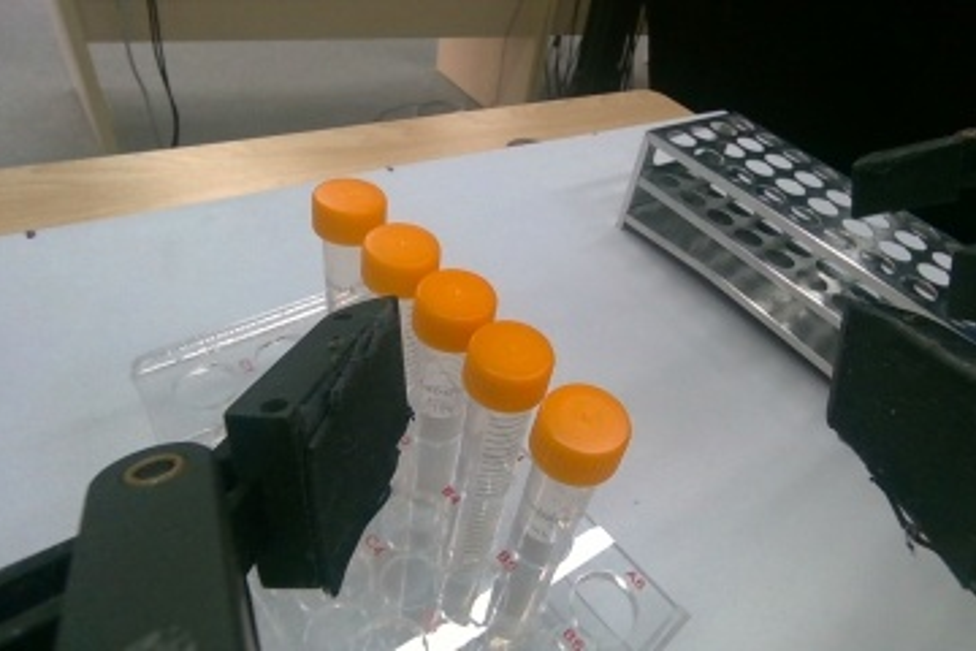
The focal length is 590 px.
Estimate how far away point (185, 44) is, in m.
2.06
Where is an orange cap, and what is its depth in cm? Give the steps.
Location: (581, 435)
Endpoints: (558, 477), (602, 390)
Size in the image = sqrt((602 - 558)^2 + (477 - 390)^2) = 97 px
Physical size: about 2.2 cm
Depth = focal length * physical size / size in the image = 590 * 2.2 / 97 = 13.4 cm
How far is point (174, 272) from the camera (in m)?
0.30
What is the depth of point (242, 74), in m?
1.99
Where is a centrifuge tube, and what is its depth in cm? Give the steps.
Location: (508, 364)
Endpoints: (442, 609), (519, 324)
Size in the image = sqrt((519 - 442)^2 + (609 - 324)^2) = 295 px
Physical size: about 7.3 cm
Depth = focal length * physical size / size in the image = 590 * 7.3 / 295 = 14.6 cm
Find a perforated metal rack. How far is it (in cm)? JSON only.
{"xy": [717, 215], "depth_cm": 37.5}
